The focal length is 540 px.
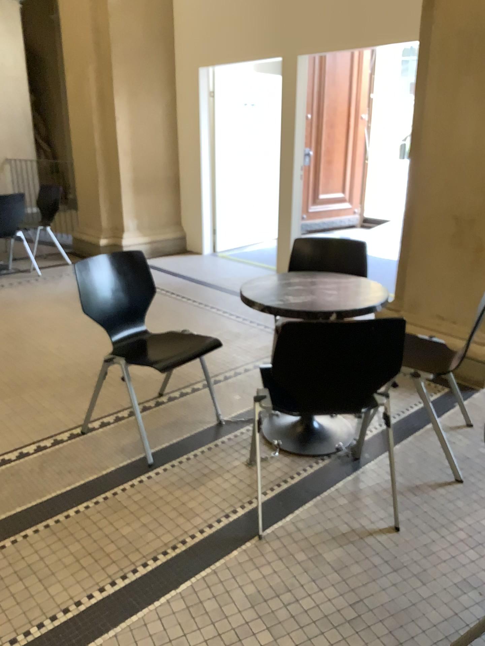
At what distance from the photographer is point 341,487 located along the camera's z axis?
221cm

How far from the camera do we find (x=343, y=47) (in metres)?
4.47

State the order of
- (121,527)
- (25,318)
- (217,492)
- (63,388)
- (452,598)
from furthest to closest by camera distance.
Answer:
(25,318) > (63,388) > (217,492) > (121,527) > (452,598)

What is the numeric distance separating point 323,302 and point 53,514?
1323 mm

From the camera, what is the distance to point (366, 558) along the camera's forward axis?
1836 mm

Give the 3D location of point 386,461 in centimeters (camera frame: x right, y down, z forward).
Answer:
(61, 60, 232)

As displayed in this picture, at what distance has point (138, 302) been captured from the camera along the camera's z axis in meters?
2.71

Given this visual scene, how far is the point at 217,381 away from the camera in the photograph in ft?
10.2

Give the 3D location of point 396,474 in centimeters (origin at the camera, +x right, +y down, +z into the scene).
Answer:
(64, 65, 228)

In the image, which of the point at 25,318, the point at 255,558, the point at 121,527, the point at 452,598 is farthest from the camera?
the point at 25,318

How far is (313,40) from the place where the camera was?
4.61 metres

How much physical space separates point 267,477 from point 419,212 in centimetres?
188

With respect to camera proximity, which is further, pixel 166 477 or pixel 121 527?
pixel 166 477

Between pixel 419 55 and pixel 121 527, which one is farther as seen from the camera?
pixel 419 55

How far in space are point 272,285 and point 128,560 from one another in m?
1.26

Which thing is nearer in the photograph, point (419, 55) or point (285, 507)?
point (285, 507)

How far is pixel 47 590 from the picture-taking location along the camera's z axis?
5.60ft

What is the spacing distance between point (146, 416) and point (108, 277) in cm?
72

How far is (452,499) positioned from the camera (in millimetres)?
2127

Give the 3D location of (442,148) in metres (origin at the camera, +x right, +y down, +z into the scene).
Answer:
(1.11, -0.96, 3.04)

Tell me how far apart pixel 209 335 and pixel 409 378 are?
1412 millimetres

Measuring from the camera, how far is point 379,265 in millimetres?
3326

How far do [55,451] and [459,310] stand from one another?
2.33 metres
